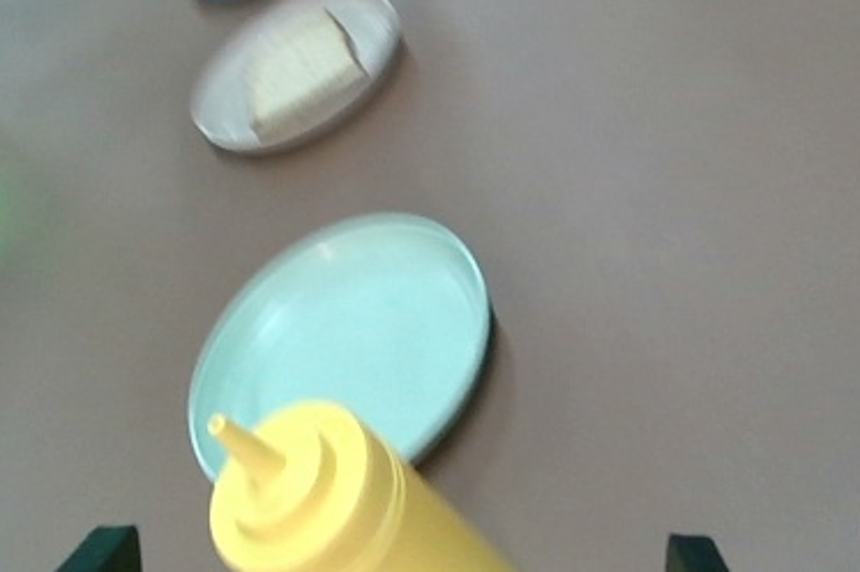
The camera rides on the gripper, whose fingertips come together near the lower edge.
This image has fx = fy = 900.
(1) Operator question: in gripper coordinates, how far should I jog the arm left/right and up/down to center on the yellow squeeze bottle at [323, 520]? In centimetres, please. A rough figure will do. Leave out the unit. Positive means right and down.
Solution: (-3, 4)
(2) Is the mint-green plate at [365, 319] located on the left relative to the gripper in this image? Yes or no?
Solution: Yes
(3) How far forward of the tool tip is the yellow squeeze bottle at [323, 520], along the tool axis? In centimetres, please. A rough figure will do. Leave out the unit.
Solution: 11
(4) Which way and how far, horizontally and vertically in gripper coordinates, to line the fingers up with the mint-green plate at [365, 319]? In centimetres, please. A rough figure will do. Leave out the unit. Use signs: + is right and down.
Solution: (-5, 4)
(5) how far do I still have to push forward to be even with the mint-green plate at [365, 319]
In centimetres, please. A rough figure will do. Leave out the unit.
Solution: 39
